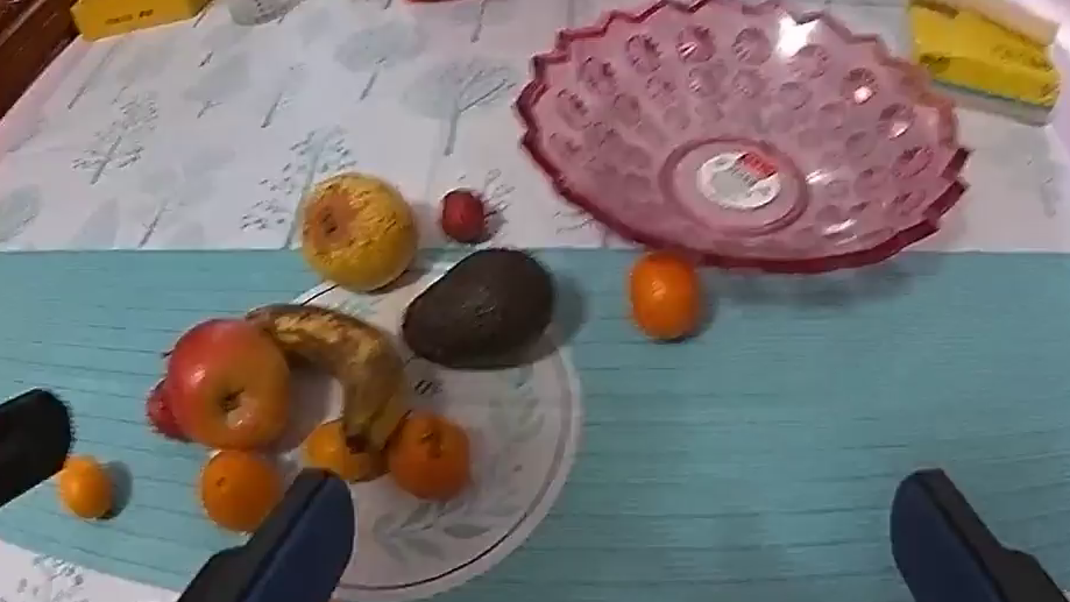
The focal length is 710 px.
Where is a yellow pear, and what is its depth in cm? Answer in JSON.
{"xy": [358, 231], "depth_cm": 37.4}
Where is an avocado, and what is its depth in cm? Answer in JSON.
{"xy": [480, 305], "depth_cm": 34.8}
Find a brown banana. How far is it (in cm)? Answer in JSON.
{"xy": [340, 352], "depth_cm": 34.2}
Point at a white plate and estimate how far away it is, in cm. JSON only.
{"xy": [491, 497], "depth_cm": 32.8}
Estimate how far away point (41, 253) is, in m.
0.427
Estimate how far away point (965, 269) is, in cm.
42.3
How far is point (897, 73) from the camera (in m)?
0.458
